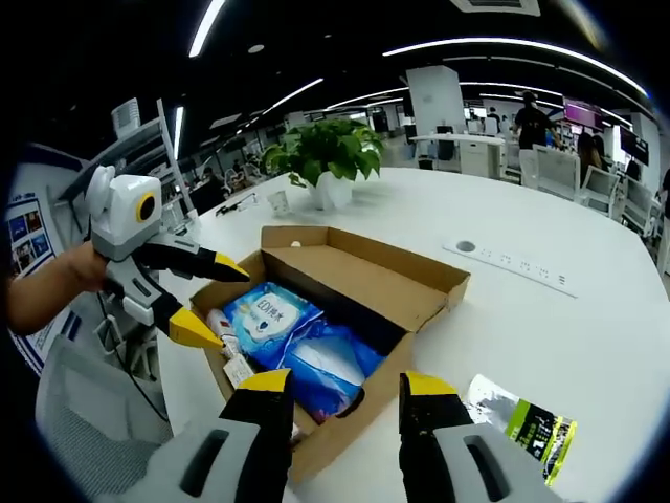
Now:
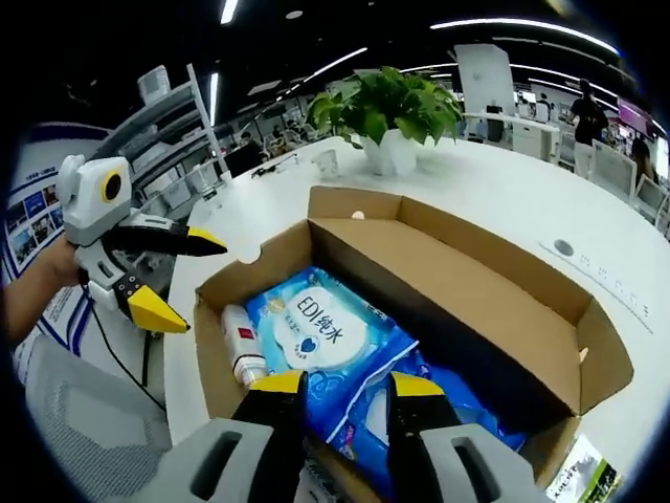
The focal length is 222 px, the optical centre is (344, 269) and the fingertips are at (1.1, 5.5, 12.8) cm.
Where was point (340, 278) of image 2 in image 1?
[284, 285]
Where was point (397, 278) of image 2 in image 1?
[319, 282]
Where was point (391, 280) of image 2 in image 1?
[315, 284]
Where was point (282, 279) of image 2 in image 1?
[246, 290]
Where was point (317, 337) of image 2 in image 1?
[269, 320]
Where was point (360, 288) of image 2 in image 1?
[296, 289]
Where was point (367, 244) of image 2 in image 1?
[302, 263]
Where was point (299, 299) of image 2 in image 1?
[258, 301]
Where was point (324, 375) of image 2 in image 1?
[273, 340]
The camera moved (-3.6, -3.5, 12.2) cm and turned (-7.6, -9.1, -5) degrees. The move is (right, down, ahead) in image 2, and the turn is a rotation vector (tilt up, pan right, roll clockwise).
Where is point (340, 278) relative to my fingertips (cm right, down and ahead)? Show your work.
In image 1: (284, 285)
Lens distortion: small
Corrected for the turn = (284, 285) rotated by (7.6, 9.1, 5) degrees = (321, 252)
Shift in y = 252 − 278 = -26 px
Pixels from centre = 252 − 269 = -17 px
Depth = (focal length × move down − pixels from centre × move ahead) / shift = (222 × (-3.5) − (-17) × 12.2) / (-26) = (-777 − (-207.4)) / (-26) = -569.6 / (-26) = 21.9 cm
Right of the camera = (x − centre x) × depth / focal length = (340 − 344) × 21.9 / 222 = -0.4 cm
Down from the camera = (y − centre y) × depth / focal length = (278 − 269) × 21.9 / 222 = 0.9 cm
Offset = (right, down, depth) − fingertips = (-0.4, 0.9, 21.9) − (1.1, 5.5, 12.8) = (-1.5, -4.6, 9.1) cm
Between the fingers? no
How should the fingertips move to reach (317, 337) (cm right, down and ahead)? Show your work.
In image 1: (269, 320)
Lens distortion: small
Corrected for the turn = (269, 320) rotated by (7.6, 9.1, 5) degrees = (305, 284)
Shift in y = 284 − 337 = -53 px
Pixels from centre = 284 − 269 = 15 px
Depth = (focal length × move down − pixels from centre × move ahead) / shift = (222 × (-3.5) − 15 × 12.2) / (-53) = (-777 − 183) / (-53) = -960 / (-53) = 18.1 cm
Right of the camera ≈ -2.3 cm
Down from the camera ≈ 5.8 cm
Offset = (right, down, depth) − fingertips = (-2.3, 5.8, 18.1) − (1.1, 5.5, 12.8) = (-3.4, 0.3, 5.3) cm
Between the fingers? no
